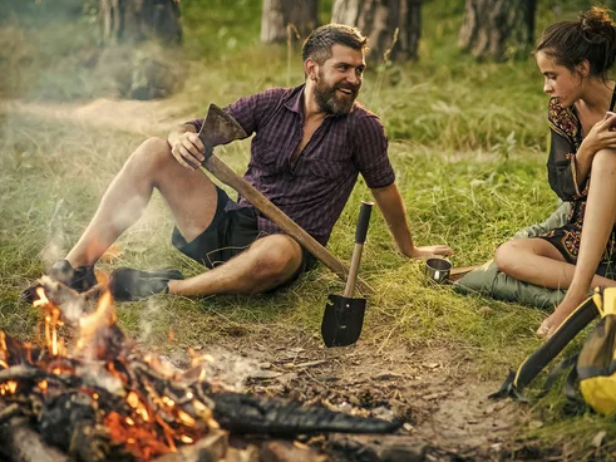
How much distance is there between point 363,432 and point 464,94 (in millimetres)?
5131

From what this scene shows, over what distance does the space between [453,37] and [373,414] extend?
22.6 ft

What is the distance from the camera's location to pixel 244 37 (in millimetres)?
9784

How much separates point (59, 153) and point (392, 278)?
280 cm

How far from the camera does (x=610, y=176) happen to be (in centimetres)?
381

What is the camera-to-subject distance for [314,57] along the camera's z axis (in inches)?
169

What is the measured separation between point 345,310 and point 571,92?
4.68 feet

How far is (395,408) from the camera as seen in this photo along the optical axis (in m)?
3.43

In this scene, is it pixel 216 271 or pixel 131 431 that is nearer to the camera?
pixel 131 431

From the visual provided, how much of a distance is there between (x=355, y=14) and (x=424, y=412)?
515cm

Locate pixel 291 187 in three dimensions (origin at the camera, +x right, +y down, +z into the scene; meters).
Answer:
(-0.08, -0.22, 4.43)

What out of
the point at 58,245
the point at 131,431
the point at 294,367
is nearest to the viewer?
the point at 131,431

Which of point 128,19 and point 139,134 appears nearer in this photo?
point 139,134

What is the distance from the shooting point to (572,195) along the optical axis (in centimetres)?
412

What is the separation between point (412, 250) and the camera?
480cm

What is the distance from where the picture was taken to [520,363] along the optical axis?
12.4ft

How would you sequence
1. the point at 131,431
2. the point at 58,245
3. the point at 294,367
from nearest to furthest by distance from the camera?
the point at 131,431, the point at 294,367, the point at 58,245

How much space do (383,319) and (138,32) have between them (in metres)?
5.03

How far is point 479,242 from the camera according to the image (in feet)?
17.1

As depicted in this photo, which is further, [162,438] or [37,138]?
[37,138]

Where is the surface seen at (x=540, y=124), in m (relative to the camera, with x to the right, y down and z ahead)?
(1.85, -0.84, 6.96)

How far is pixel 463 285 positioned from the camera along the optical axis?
4.54 metres

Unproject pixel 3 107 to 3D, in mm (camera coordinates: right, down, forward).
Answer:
(-2526, -1024, 7308)
